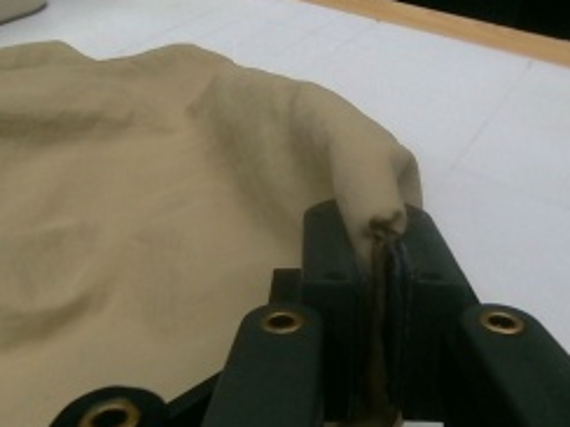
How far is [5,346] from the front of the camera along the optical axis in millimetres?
168

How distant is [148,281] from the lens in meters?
0.18

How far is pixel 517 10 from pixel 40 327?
158.1 cm

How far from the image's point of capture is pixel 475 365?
62 mm

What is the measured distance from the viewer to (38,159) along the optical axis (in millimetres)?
233

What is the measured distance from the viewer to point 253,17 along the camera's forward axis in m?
0.40

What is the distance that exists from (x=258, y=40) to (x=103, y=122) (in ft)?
0.53

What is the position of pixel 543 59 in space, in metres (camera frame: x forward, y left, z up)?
(0.345, -0.181, 0.108)

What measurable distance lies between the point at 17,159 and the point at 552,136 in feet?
0.88

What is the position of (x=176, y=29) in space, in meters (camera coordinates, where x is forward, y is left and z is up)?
(0.385, 0.079, 0.136)

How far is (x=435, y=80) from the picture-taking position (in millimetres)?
321

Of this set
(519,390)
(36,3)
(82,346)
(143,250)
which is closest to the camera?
(519,390)

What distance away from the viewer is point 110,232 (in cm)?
20.3

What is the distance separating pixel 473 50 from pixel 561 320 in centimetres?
23.6

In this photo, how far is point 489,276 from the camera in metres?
0.20

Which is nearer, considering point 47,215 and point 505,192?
point 47,215

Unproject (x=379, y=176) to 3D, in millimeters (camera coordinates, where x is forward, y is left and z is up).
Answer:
(104, -20, 8)

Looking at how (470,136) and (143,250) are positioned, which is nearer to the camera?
(143,250)

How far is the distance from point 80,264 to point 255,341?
5.65 inches

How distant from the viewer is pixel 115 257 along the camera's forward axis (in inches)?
7.61

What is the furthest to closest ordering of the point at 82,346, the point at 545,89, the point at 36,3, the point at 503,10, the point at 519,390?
the point at 503,10 → the point at 36,3 → the point at 545,89 → the point at 82,346 → the point at 519,390

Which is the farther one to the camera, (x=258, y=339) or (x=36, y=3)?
(x=36, y=3)

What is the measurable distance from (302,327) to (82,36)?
36.8cm
